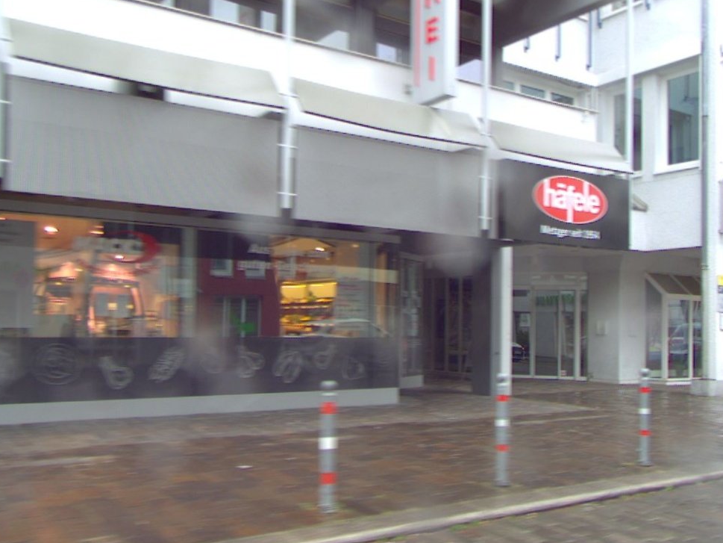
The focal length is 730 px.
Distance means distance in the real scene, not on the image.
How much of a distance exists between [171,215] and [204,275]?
94cm

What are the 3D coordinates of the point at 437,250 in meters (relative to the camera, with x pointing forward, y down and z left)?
(18.03, -0.47, -1.77)

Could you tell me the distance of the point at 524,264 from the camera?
18.6 m

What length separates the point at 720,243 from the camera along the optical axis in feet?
50.6

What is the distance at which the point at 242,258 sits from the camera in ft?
33.9

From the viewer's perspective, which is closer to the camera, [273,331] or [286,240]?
[273,331]

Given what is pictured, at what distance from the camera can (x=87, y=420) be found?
8.60 metres

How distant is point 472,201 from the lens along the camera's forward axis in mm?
9681

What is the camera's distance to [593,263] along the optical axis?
18.2 metres

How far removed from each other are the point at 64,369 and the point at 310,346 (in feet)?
11.9

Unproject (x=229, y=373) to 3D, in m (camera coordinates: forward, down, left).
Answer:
(10.01, 1.36, 1.84)

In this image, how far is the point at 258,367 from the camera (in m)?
10.4

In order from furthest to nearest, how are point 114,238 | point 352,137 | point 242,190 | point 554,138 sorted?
point 554,138
point 114,238
point 352,137
point 242,190

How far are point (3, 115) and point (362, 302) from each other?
258 inches

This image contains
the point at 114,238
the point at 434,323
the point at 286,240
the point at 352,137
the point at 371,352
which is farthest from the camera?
the point at 434,323

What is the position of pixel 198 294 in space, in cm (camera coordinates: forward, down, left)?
(1012, 31, 230)

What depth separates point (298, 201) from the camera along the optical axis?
807cm

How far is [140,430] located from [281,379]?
10.1ft

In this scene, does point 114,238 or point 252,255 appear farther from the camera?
point 252,255

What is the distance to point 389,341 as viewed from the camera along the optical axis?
38.9 ft

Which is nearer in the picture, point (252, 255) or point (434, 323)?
point (252, 255)

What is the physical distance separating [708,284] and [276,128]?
1057cm

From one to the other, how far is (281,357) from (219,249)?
1769 millimetres
